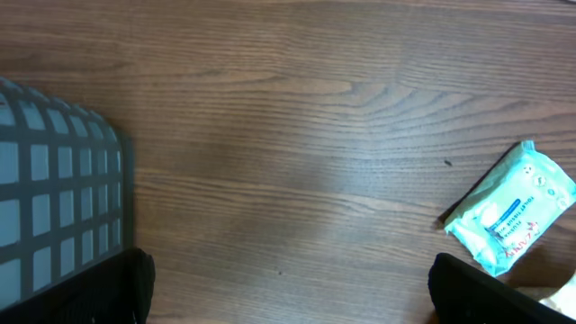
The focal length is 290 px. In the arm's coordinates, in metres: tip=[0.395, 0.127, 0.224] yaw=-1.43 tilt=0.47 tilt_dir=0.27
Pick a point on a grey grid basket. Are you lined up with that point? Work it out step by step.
Grey grid basket: pixel (63, 229)
Where the gripper would land: (301, 194)
Offset right in the picture ≈ -0.167 m
Offset up in the picture ≈ -0.016 m
Picture right, in the arm's axes = (cos(yaw), sin(yaw)) = (cos(-1.43), sin(-1.43)) = (0.140, -0.990)
Picture up, in the arm's axes = (-sin(yaw), cos(yaw)) = (0.990, 0.140)
Move = offset right * picture right + offset up * picture up = -0.167 * (0.140, -0.990) + (-0.016) * (0.990, 0.140) = (-0.039, 0.163) m
Target = tip + move = (0.395, 0.127) + (-0.039, 0.163) = (0.356, 0.290) m
Length of the move = sqrt((-0.039)^2 + 0.163^2) = 0.168 m
Lined up (within 0.02 m)? 0.168 >= 0.02, so no
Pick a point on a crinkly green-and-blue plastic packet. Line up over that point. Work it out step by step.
Crinkly green-and-blue plastic packet: pixel (502, 216)
Where the gripper would land: (301, 194)
Offset right in the picture ≈ 0.199 m
Offset up in the picture ≈ -0.016 m
Picture right, in the arm's axes = (cos(yaw), sin(yaw)) = (cos(-1.43), sin(-1.43)) = (0.140, -0.990)
Picture up, in the arm's axes = (-sin(yaw), cos(yaw)) = (0.990, 0.140)
Move = offset right * picture right + offset up * picture up = 0.199 * (0.140, -0.990) + (-0.016) * (0.990, 0.140) = (0.012, -0.199) m
Target = tip + move = (0.395, 0.127) + (0.012, -0.199) = (0.407, -0.072) m
Length of the move = sqrt(0.012^2 + (-0.199)^2) = 0.199 m
Already lined up (within 0.02 m)? 0.199 >= 0.02, so no
